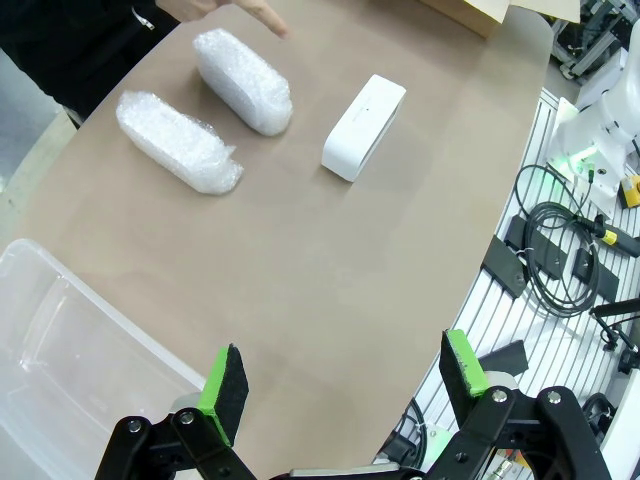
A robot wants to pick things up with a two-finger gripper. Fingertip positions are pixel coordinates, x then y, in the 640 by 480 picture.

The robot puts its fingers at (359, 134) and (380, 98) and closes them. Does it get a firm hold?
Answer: No

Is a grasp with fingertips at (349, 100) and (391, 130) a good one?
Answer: Yes

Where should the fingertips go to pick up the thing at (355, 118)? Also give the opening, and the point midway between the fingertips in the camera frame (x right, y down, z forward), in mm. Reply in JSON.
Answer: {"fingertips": [[340, 113], [387, 139]], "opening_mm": 68, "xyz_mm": [56, -149, 437]}

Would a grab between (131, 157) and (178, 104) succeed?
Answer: Yes

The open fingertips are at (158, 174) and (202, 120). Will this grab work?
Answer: Yes

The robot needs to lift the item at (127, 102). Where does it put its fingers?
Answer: [[152, 170], [186, 110]]

